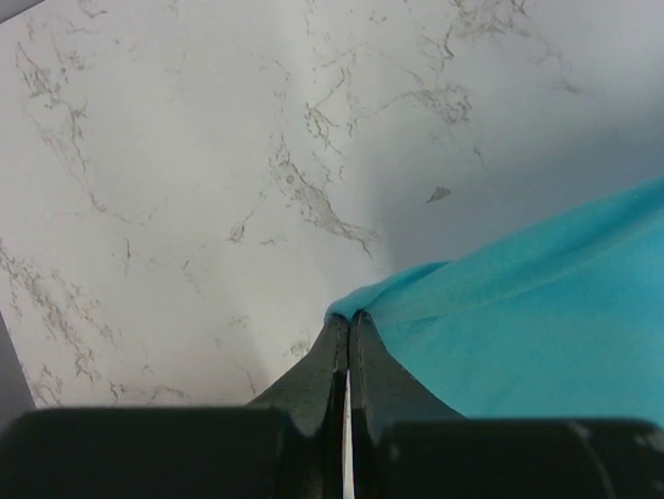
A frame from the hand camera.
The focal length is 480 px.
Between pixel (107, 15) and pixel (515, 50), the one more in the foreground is pixel (515, 50).
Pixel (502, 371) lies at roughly 24.3 cm from the camera.
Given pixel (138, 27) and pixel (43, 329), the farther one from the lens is pixel (43, 329).
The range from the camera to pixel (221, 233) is 26.9 cm.
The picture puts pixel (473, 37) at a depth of 22.3 cm.
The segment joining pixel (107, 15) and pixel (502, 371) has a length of 28.9 cm.
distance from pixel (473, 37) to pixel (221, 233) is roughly 16.3 cm
